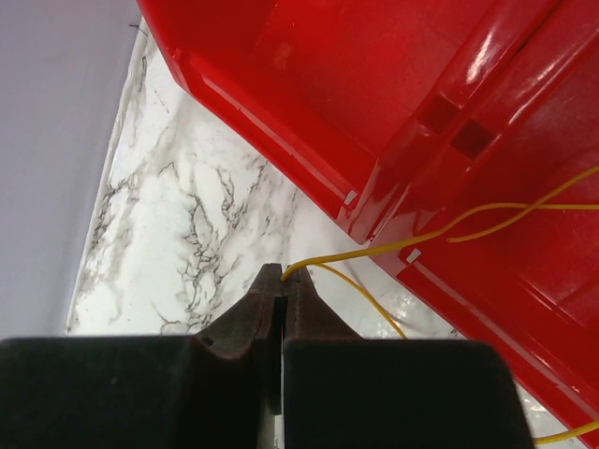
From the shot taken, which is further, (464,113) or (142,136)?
(142,136)

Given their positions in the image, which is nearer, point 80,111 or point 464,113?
point 464,113

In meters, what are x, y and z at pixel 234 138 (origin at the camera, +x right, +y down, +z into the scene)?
(-0.038, -0.049, 0.206)

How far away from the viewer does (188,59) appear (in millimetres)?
153

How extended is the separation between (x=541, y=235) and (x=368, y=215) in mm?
73

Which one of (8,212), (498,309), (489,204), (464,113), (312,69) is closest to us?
(464,113)

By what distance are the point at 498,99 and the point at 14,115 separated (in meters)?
0.24

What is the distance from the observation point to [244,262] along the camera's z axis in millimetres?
217

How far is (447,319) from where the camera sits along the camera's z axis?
133mm

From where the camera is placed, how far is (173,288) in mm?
248

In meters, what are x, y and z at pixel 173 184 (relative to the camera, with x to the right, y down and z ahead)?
(-0.081, -0.026, 0.232)

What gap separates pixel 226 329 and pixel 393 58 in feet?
0.43

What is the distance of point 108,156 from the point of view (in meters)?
0.26

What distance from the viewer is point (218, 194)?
0.713 ft

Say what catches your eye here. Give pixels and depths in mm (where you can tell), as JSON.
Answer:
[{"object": "red bin", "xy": [393, 112], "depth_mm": 159}, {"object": "thin yellow wire", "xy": [495, 206]}]

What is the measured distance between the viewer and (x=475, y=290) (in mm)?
123

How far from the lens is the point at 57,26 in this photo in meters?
0.20

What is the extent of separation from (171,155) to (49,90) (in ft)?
0.25
